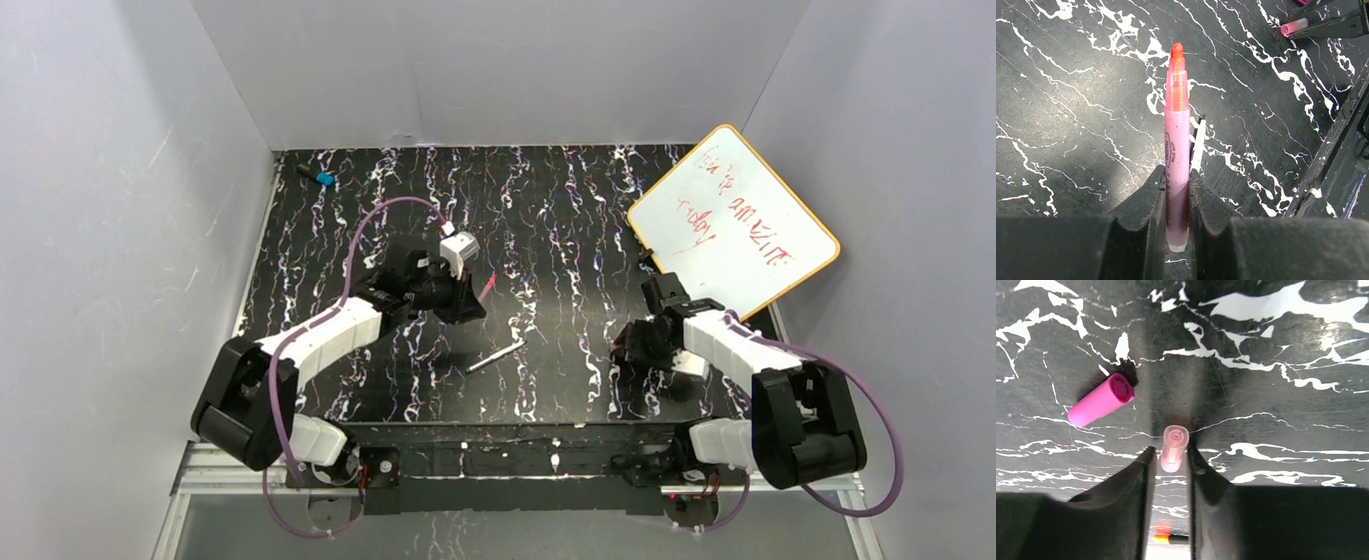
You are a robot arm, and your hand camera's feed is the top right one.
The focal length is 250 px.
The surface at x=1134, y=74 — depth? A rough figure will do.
about 23 centimeters

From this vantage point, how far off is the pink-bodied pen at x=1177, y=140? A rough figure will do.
about 11 centimeters

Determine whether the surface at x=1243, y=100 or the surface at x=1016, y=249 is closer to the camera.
the surface at x=1016, y=249

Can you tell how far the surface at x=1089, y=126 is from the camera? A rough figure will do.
about 21 centimeters

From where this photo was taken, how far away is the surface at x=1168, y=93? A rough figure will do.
about 10 centimeters

